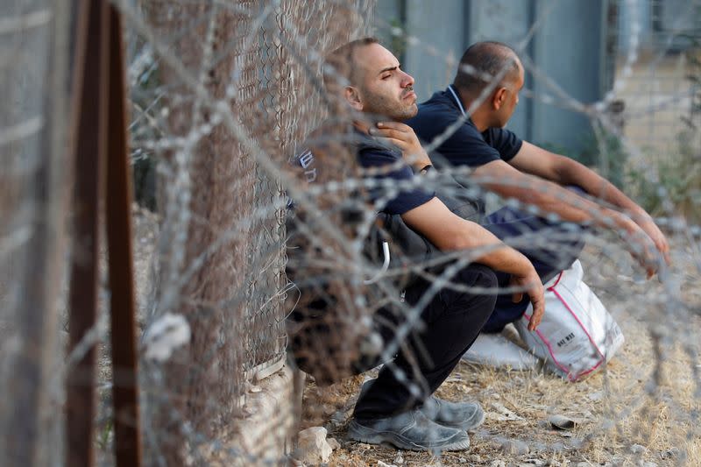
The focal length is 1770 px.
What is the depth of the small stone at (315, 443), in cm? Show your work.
Edges: (313, 426), (313, 465)
Real span ≈ 13.0 cm
Apparent span = 465 - 426 = 39 px
Depth = focal length * real span / apparent span = 1770 * 13.0 / 39 = 590.0 cm
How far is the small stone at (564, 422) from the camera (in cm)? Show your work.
Edges: (548, 422), (576, 423)
Real span ≈ 11.0 cm
Apparent span = sqrt((576 - 548)^2 + (423 - 422)^2) = 28 px
Depth = focal length * real span / apparent span = 1770 * 11.0 / 28 = 695.4 cm
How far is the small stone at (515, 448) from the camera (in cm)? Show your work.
Edges: (501, 445), (529, 449)
Real span ≈ 10.2 cm
Apparent span = sqrt((529 - 501)^2 + (449 - 445)^2) = 28 px
Depth = focal length * real span / apparent span = 1770 * 10.2 / 28 = 644.8 cm
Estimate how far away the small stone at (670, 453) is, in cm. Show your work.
Edges: (660, 455), (679, 451)
Real span ≈ 7.1 cm
Apparent span = sqrt((679 - 660)^2 + (455 - 451)^2) = 19 px
Depth = focal length * real span / apparent span = 1770 * 7.1 / 19 = 661.4 cm
